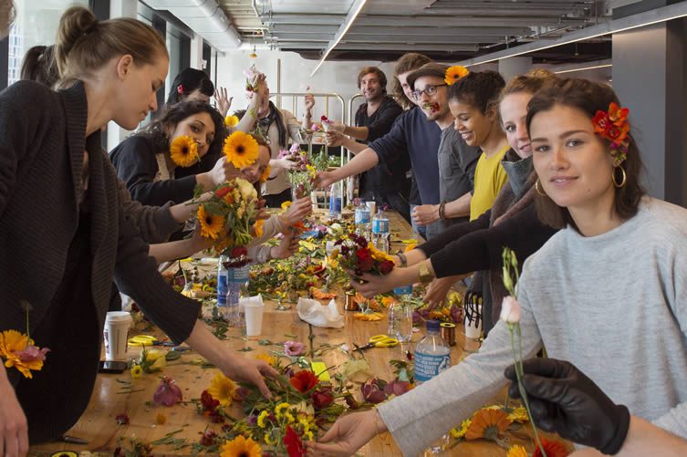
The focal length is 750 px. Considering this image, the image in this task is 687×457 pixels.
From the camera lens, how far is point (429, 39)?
9398mm

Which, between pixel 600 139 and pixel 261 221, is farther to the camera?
pixel 261 221

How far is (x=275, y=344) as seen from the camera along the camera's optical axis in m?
2.58

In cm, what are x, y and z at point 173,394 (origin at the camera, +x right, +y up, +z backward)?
(-45, -44, -199)

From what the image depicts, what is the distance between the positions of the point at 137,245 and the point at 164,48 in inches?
23.5

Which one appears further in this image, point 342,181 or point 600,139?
point 342,181

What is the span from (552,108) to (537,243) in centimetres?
79

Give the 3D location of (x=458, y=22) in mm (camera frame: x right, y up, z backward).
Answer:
(1142, 2048, -7492)

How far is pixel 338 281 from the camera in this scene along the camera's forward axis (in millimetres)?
3580

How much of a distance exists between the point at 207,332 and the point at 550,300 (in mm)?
973

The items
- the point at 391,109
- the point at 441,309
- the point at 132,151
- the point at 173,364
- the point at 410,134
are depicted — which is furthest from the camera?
the point at 391,109

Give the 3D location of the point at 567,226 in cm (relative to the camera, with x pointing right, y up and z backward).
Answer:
(50, 0, -167)

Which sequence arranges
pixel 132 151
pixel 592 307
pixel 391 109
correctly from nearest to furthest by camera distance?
pixel 592 307 < pixel 132 151 < pixel 391 109

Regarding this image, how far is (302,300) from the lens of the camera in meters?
2.89

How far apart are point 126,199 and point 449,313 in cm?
131

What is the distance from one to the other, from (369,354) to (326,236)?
2565 mm

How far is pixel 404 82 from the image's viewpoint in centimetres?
538

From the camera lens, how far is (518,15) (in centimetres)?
682

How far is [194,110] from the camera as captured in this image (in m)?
3.91

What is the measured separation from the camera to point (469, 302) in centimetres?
270

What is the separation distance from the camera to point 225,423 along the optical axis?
1.89 metres

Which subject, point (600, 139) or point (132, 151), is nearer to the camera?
point (600, 139)

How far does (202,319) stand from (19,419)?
1.44 meters
